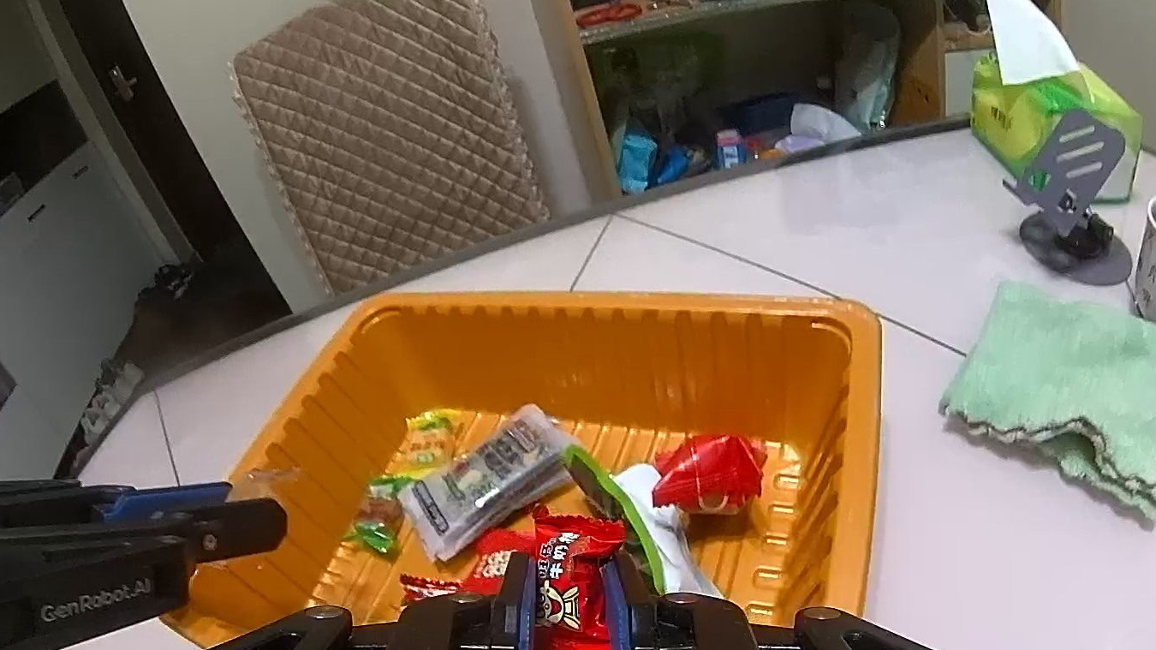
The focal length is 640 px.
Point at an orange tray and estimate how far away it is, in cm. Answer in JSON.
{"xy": [635, 374], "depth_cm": 30.4}
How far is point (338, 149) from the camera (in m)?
0.947
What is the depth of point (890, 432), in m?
0.281
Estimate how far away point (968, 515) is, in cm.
24.0
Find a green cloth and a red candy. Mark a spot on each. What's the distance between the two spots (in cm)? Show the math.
Green cloth: pixel (1077, 382), depth: about 23.2 cm
Red candy: pixel (711, 474), depth: about 24.1 cm
Difference in the image plane: about 18.8 cm
Depth difference = 24.1 - 23.2 = 0.9 cm
Distance = sqrt(difference in the image plane^2 + depth difference^2) = sqrt(18.8^2 + 0.9^2) = 18.8 cm
